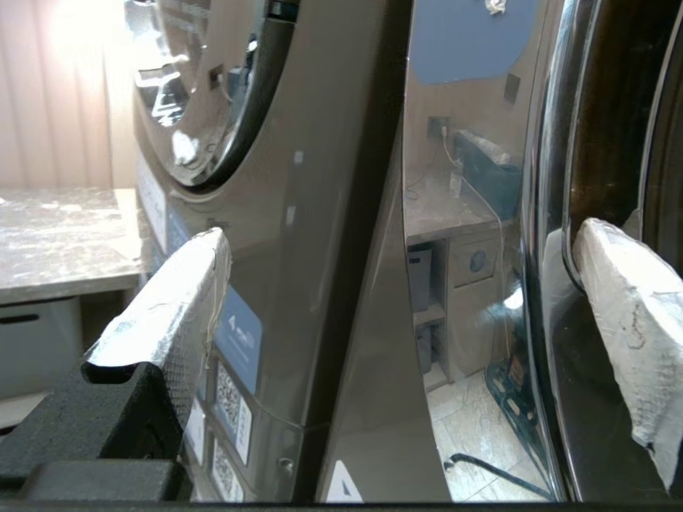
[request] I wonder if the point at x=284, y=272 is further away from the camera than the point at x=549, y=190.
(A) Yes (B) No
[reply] A
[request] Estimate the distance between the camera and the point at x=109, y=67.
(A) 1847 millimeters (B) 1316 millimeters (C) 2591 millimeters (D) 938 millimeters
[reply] B
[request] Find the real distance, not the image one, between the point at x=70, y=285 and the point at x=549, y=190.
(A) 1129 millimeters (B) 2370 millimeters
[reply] A
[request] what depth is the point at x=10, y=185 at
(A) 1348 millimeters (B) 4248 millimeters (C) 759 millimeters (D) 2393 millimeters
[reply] A
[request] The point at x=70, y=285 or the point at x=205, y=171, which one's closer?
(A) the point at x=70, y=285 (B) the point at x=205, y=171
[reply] B
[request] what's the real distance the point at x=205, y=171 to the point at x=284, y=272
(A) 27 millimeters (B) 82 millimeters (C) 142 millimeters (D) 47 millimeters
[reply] C
